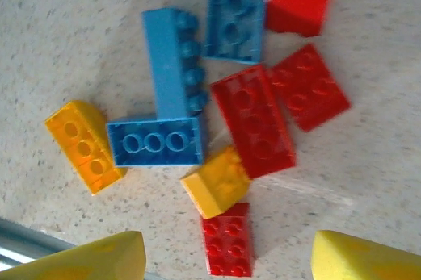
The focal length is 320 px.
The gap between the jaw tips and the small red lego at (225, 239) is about 0.129 meters.
